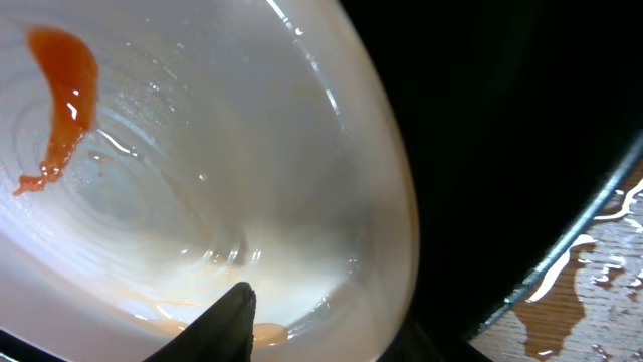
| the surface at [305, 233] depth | 97mm |
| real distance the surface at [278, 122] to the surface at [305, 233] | 33mm |
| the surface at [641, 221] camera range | 81mm |
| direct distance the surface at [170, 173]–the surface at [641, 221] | 128mm |
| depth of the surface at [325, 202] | 92mm |
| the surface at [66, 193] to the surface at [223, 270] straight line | 59mm |
